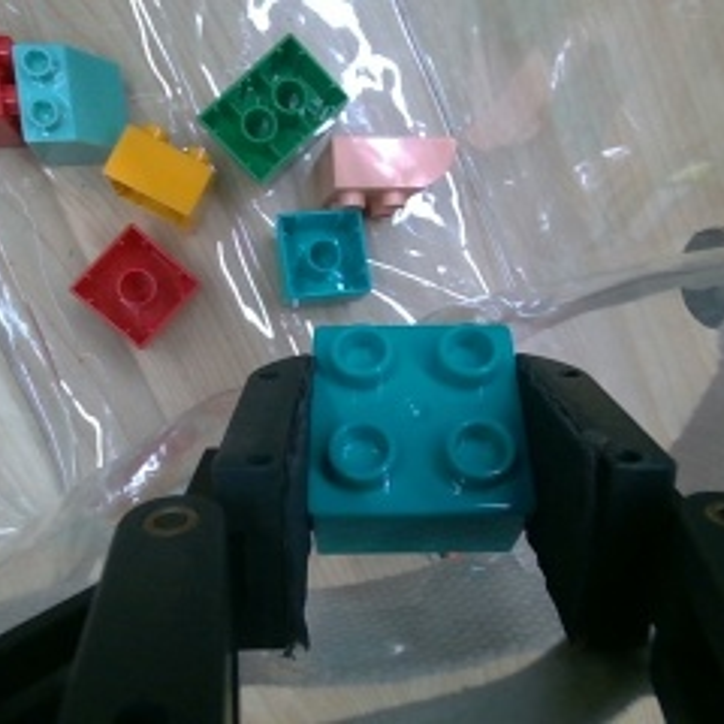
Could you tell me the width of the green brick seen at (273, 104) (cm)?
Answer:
~4.6 centimeters
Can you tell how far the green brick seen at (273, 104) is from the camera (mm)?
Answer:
~236 millimeters
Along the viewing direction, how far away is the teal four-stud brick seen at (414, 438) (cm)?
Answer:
~9.7 centimeters
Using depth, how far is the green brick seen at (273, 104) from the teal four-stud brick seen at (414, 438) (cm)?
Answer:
~17.8 centimeters
